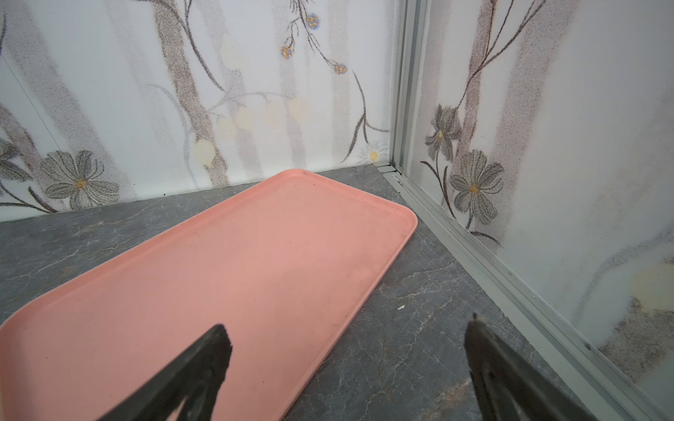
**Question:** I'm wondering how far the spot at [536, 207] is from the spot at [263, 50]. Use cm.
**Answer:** 46.0cm

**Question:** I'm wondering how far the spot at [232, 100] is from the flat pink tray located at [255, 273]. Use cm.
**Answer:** 30.6cm

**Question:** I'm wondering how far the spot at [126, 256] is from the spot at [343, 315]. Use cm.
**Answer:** 27.0cm

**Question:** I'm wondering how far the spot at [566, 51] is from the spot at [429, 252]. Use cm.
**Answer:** 23.2cm

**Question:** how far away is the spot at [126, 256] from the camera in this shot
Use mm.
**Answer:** 284mm

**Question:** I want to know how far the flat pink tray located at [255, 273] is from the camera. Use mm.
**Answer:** 275mm

